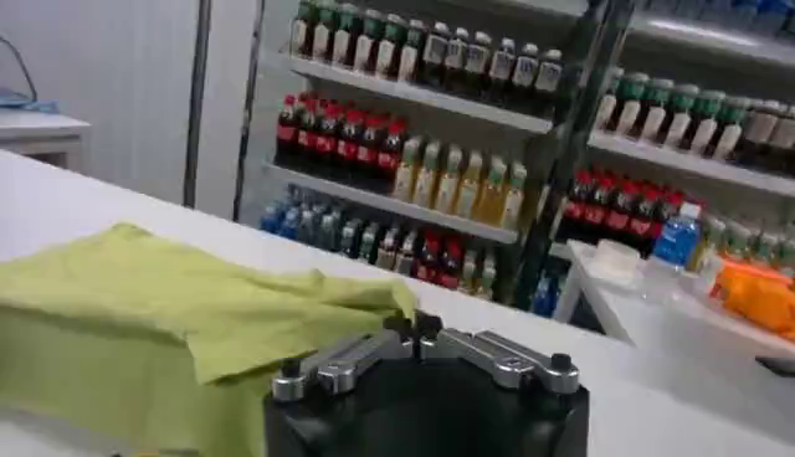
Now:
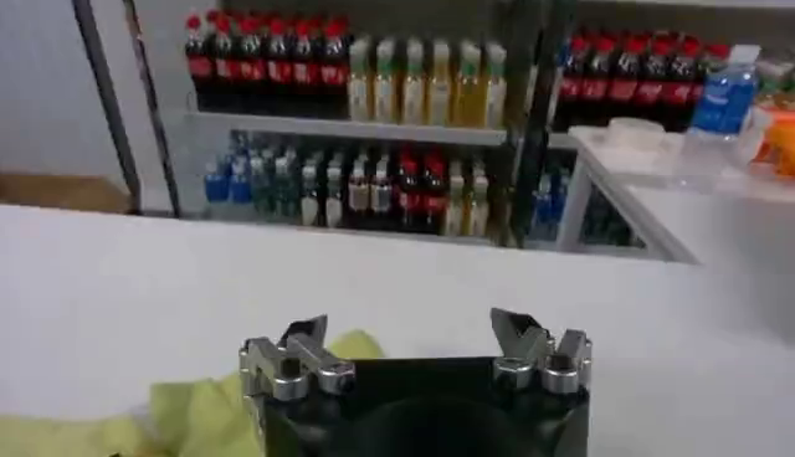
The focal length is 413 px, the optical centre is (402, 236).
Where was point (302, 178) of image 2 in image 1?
[341, 235]
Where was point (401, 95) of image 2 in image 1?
[437, 187]
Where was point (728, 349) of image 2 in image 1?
[630, 391]
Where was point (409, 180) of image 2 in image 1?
[429, 257]
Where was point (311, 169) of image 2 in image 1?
[350, 230]
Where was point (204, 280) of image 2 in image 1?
[295, 274]
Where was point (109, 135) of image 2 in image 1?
[182, 167]
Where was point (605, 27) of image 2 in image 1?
[610, 170]
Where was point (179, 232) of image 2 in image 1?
[277, 244]
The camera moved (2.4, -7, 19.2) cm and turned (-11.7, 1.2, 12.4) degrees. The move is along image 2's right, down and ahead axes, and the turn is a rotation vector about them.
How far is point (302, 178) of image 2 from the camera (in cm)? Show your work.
Match in image 1: (341, 235)
Lens distortion: small
With the camera's turn undone = (341, 235) rotated by (11.7, -1.2, -12.4) degrees = (323, 165)
Shift in x = 323 − 302 = 21 px
Pixels from centre = 323 − 402 = -79 px
Depth = (focal length × move right − pixels from centre × move ahead) ÷ shift = (413 × 2.4 − (-79) × 19.2) ÷ 21 = (991.2 − (-1516.8)) ÷ 21 = 2508 ÷ 21 = 119.4 cm
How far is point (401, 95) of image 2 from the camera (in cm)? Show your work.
Match in image 1: (437, 187)
Lens distortion: small
With the camera's turn undone = (437, 187) rotated by (11.7, -1.2, -12.4) degrees = (409, 93)
Shift in x = 409 − 401 = 8 px, too small to triangulate
Depth by eye ≈ 110.4 cm
